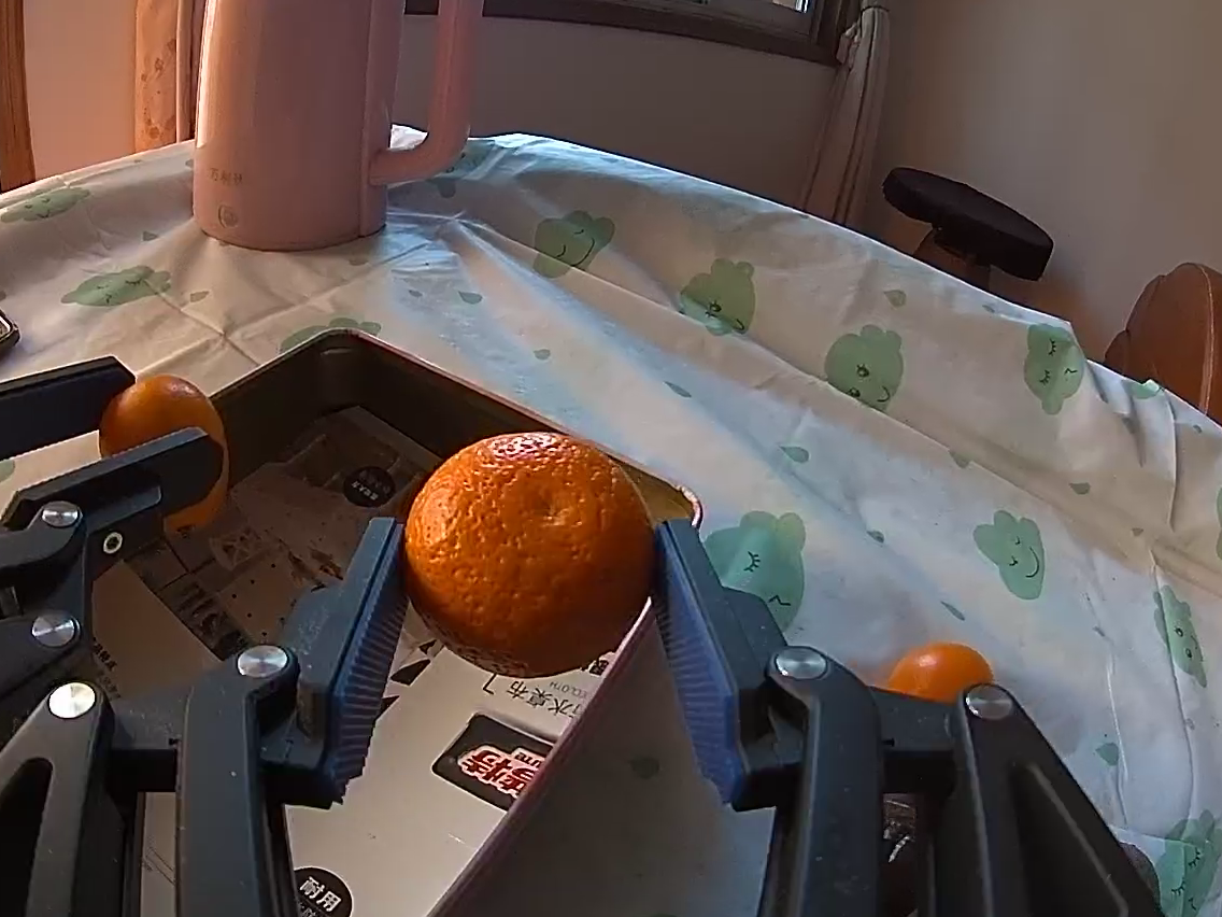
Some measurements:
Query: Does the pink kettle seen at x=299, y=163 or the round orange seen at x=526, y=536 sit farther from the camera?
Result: That would be the pink kettle.
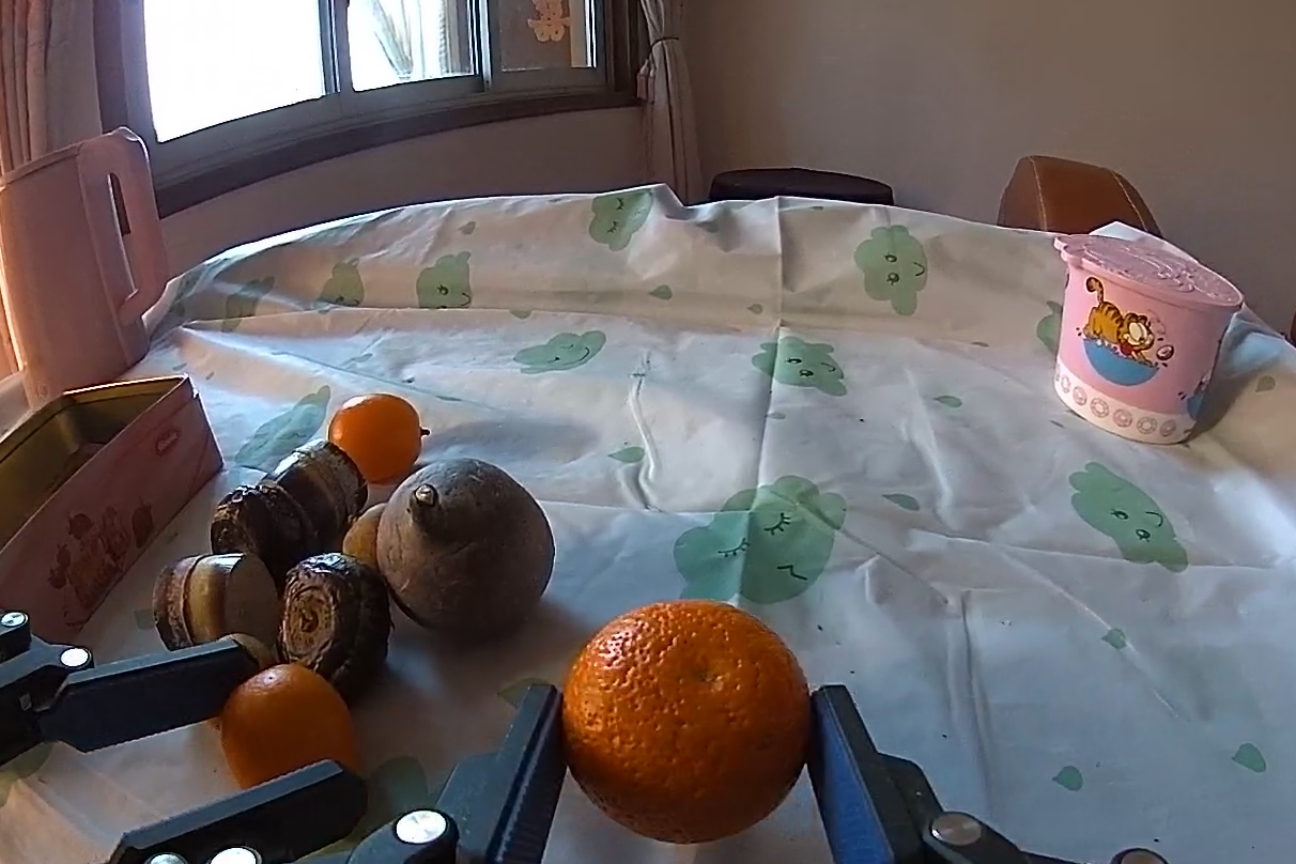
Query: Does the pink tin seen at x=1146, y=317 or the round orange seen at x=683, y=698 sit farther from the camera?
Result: That would be the pink tin.
